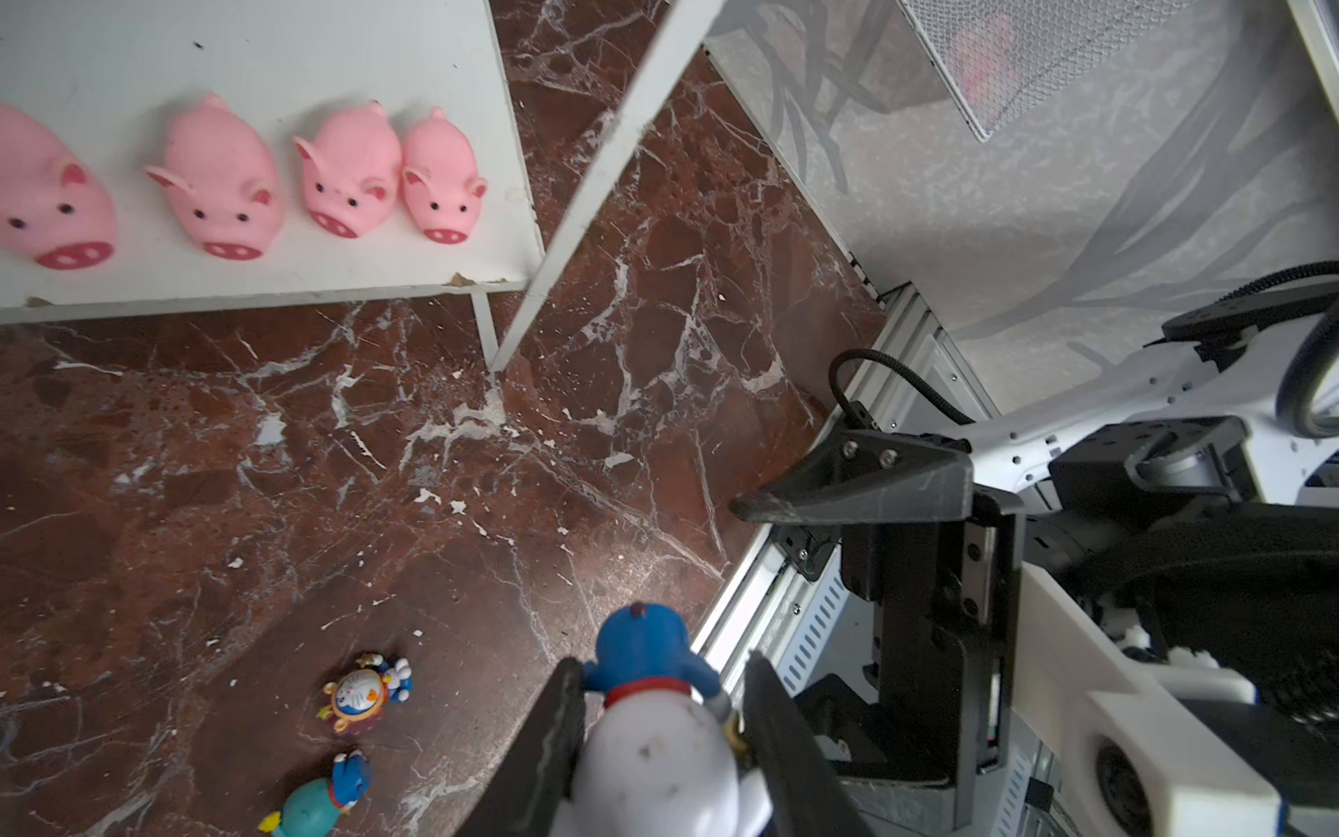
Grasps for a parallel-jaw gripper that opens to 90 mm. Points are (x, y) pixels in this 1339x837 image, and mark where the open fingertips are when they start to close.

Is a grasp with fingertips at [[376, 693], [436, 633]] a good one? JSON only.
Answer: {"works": false, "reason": "finger_hits_object"}

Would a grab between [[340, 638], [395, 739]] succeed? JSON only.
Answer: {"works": true}

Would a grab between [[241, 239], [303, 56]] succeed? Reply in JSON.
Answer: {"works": false, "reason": "slips"}

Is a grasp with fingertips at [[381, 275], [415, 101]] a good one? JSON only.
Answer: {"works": true}

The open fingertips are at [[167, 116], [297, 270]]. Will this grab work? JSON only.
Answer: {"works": true}

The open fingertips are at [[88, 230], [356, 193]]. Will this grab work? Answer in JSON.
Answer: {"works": false, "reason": "blocked"}

